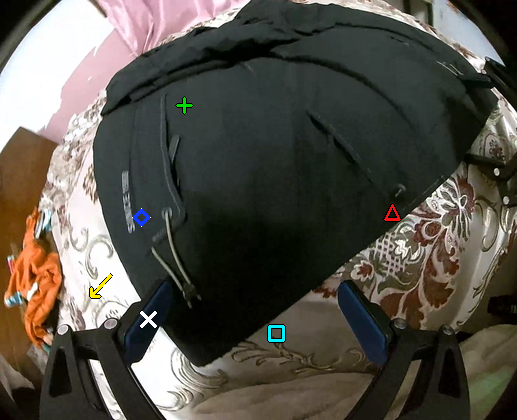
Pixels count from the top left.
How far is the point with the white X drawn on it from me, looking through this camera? 7.7 centimetres
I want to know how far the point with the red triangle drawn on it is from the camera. 12.1 centimetres
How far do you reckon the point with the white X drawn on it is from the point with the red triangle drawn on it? 16.6 centimetres
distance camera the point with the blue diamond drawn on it 13.2 centimetres
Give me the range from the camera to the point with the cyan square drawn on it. 14.6 centimetres
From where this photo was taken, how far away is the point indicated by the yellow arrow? 15.9 centimetres
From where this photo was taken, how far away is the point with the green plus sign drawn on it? 15.5 centimetres
